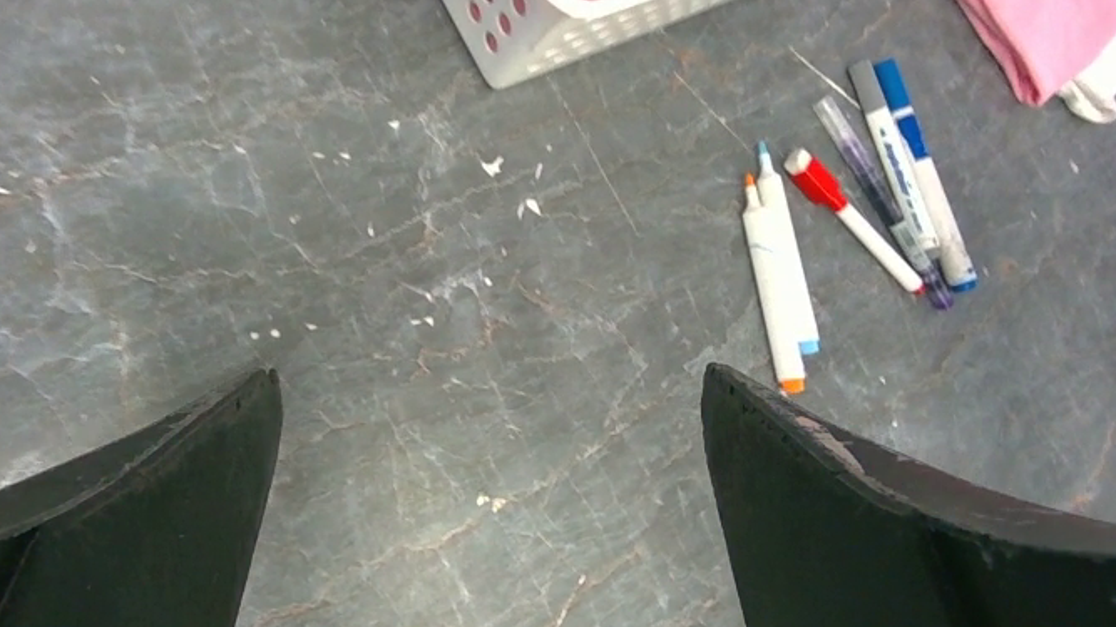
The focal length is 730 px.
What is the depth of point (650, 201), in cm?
34.9
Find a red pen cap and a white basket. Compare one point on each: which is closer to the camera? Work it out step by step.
Red pen cap: at (819, 186), depth ≈ 38.2 cm
White basket: at (532, 27), depth ≈ 27.2 cm
Compare the depths: 27.2 < 38.2
Answer: white basket
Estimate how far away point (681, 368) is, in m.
0.34
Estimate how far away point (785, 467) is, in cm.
10.4
